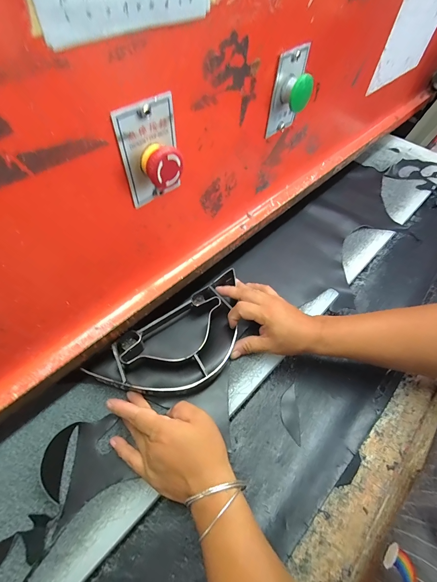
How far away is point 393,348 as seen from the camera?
0.34 metres

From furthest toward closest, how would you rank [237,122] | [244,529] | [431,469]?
[237,122] > [244,529] > [431,469]

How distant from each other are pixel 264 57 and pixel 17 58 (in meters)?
0.24

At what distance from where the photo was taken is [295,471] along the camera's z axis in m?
0.35

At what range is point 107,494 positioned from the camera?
311mm

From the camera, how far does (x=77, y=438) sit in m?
0.34

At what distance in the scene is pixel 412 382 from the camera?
0.41m

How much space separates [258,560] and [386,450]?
8.82 inches

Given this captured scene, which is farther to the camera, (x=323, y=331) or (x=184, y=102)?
(x=323, y=331)

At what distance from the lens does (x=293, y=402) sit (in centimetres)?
40.9

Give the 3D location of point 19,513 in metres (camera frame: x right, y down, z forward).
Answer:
(-0.211, 0.236, 0.297)

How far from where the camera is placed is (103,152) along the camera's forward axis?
0.23 m

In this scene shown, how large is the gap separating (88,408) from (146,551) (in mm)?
171

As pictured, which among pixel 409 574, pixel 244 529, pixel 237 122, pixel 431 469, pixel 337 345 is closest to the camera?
pixel 409 574

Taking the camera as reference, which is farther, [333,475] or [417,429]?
[417,429]

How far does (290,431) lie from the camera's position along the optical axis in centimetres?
38.4

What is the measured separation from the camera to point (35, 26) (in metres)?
0.16

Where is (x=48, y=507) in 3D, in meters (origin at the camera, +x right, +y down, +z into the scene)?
(-0.182, 0.231, 0.300)

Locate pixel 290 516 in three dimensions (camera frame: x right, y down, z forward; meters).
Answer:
(0.083, 0.259, 0.321)

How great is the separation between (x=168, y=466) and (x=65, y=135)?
1.013 feet

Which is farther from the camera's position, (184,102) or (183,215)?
(183,215)

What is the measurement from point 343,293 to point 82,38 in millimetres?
457

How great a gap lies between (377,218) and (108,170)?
1.808 ft
